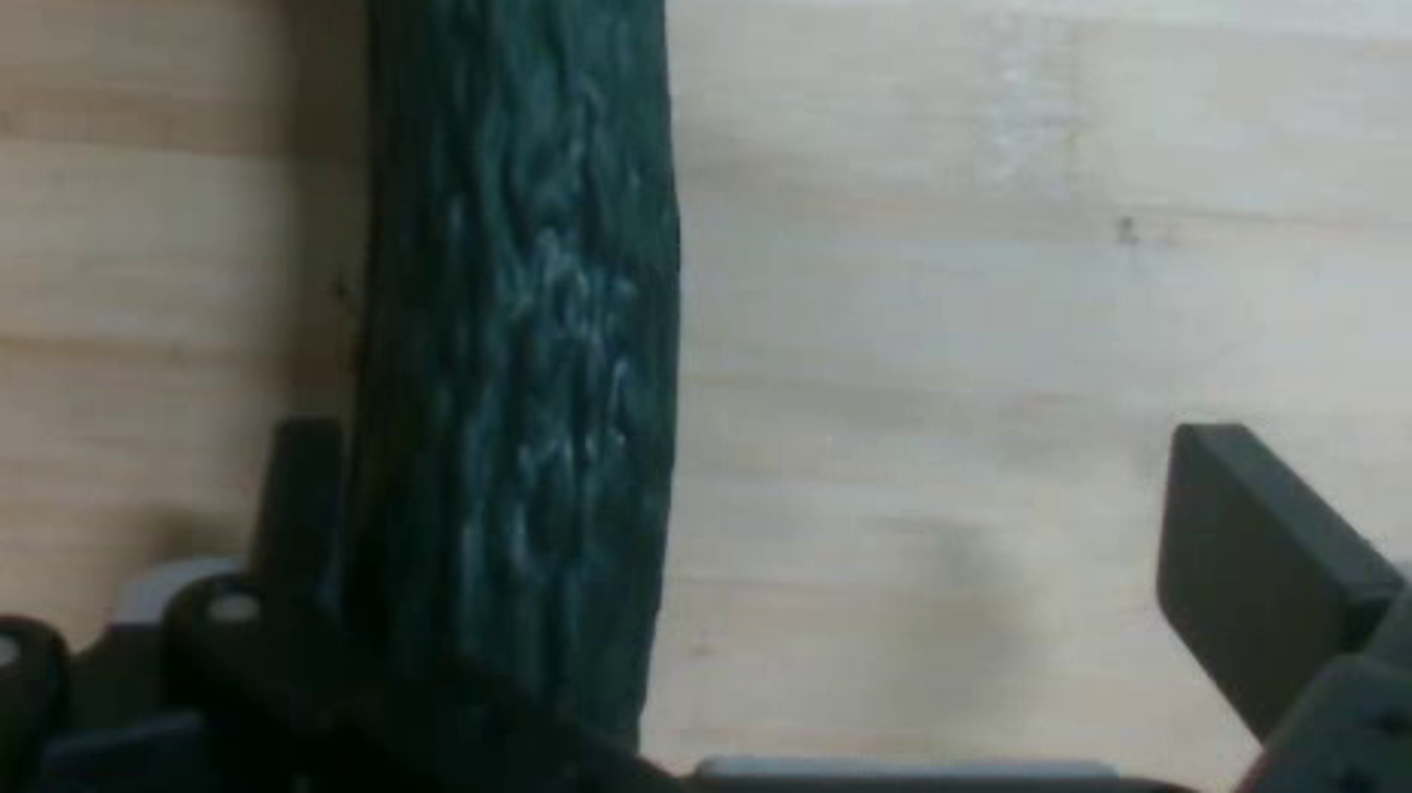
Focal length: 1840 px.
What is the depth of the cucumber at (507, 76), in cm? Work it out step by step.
Real size ≈ 2.8 cm
Opposite edges: (370, 76), (666, 76)
Size in the image = 666 - 370 = 296 px
Distance from the camera = focal length · real size / size in the image = 1840 · 2.8 / 296 = 17.4 cm
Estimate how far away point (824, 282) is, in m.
0.227
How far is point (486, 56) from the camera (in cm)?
17.0
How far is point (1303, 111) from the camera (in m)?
0.236
